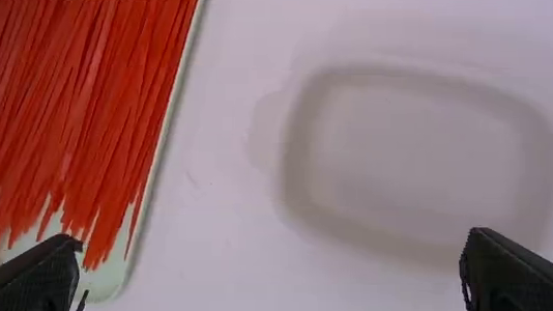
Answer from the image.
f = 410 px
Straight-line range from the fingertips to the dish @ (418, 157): 9.8 inches.
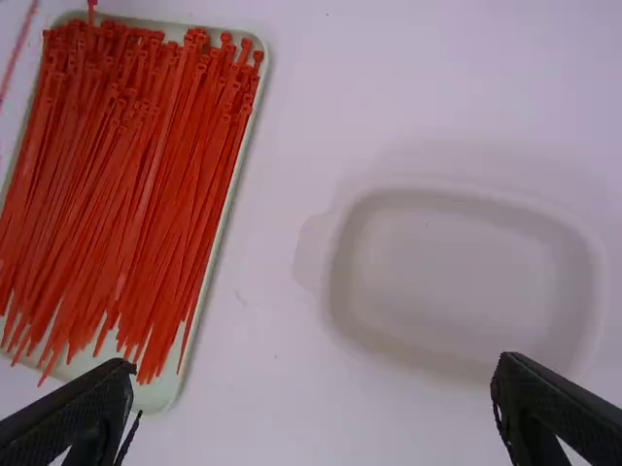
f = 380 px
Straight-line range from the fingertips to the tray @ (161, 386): 12.5 inches.
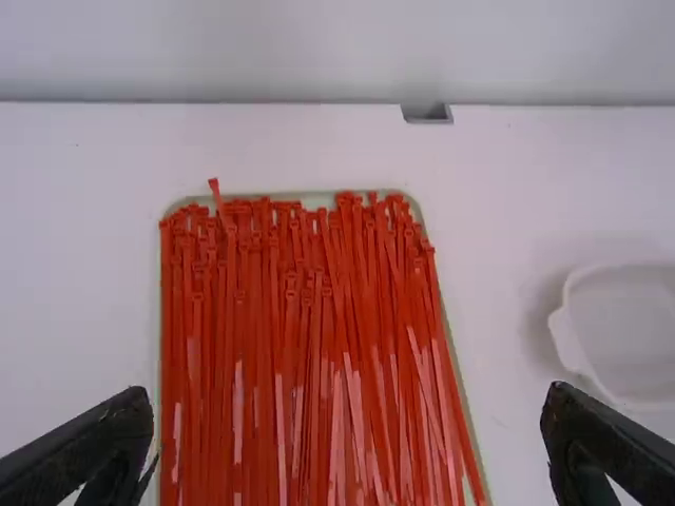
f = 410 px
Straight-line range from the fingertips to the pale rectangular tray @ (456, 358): 12.4 inches.
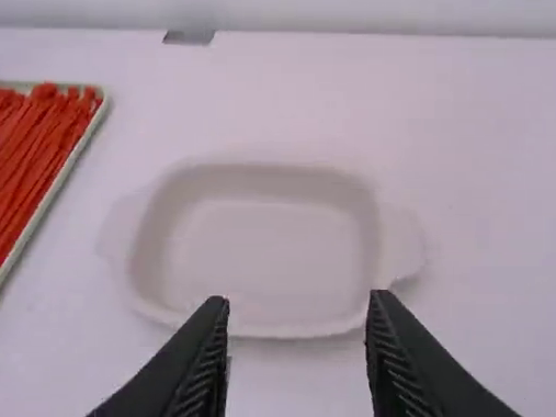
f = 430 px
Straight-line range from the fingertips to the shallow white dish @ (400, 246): 9.6 inches.
